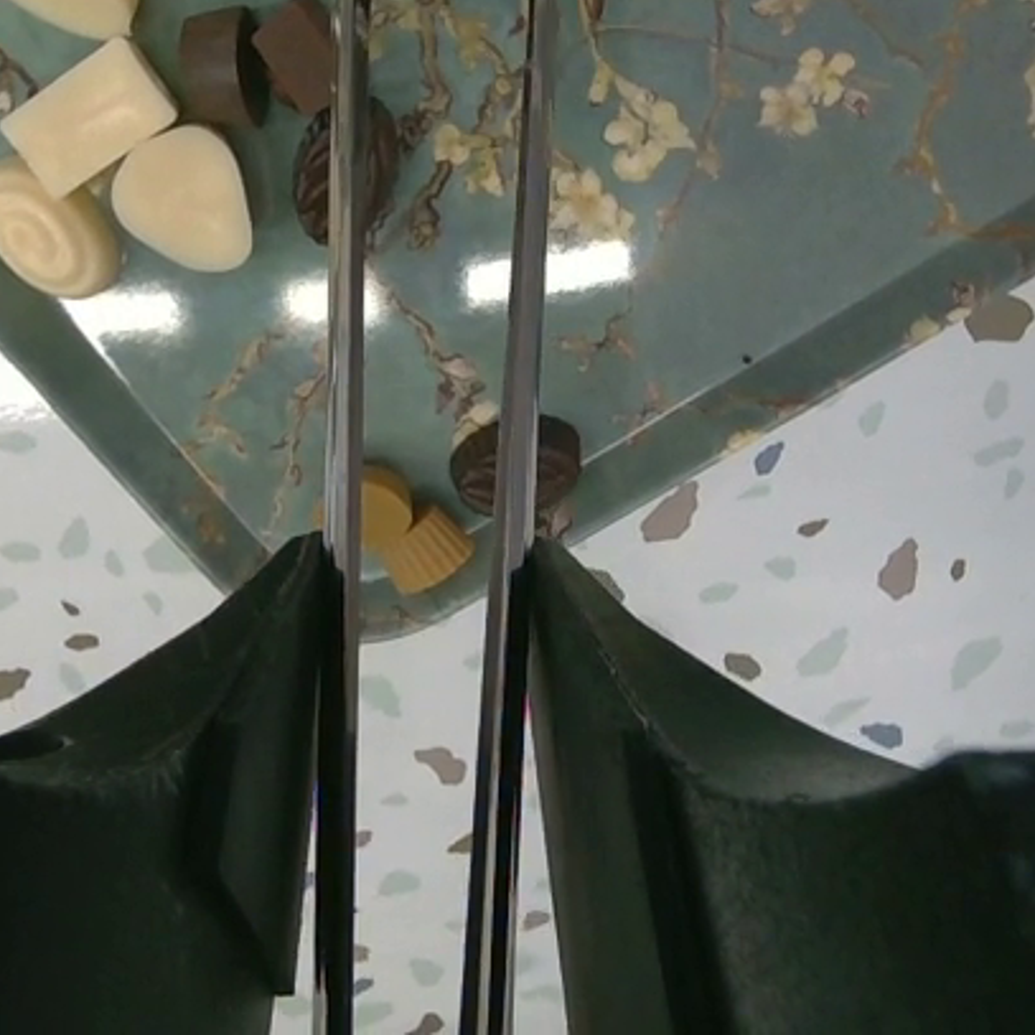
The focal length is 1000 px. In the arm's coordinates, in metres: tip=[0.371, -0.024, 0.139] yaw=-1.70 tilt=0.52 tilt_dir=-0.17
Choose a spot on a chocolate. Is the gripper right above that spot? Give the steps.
Chocolate: at (225, 82)
Going straight down, the gripper lands at: (421, 343)
Offset right in the picture ≈ -0.042 m
Offset up in the picture ≈ 0.066 m
Picture right, in the arm's axes = (cos(yaw), sin(yaw)) = (cos(-1.70), sin(-1.70)) = (-0.129, -0.992)
Picture up, in the arm's axes = (-sin(yaw), cos(yaw)) = (0.992, -0.129)
Move = offset right × picture right + offset up × picture up = -0.042 × (-0.129, -0.992) + 0.066 × (0.992, -0.129) = (0.071, 0.033) m
New position = tip + move = (0.371, -0.024) + (0.071, 0.033) = (0.442, 0.009) m
Distance to move = √(0.071² + 0.033²) = 0.078 m
Lined up (within 0.02 m)? 0.078 ≥ 0.02, so no
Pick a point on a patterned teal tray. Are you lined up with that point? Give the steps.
Patterned teal tray: at (886, 57)
Going straight down, the gripper lands at: (421, 343)
Offset right in the picture ≈ 0.112 m
Offset up in the picture ≈ 0.071 m
Picture right, in the arm's axes = (cos(yaw), sin(yaw)) = (cos(-1.70), sin(-1.70)) = (-0.129, -0.992)
Picture up, in the arm's axes = (-sin(yaw), cos(yaw)) = (0.992, -0.129)
Move = offset right × picture right + offset up × picture up = 0.112 × (-0.129, -0.992) + 0.071 × (0.992, -0.129) = (0.056, -0.120) m
New position = tip + move = (0.371, -0.024) + (0.056, -0.120) = (0.427, -0.144) m
Distance to move = √(0.056² + (-0.120)²) = 0.132 m
Lined up (within 0.02 m)? 0.132 ≥ 0.02, so no
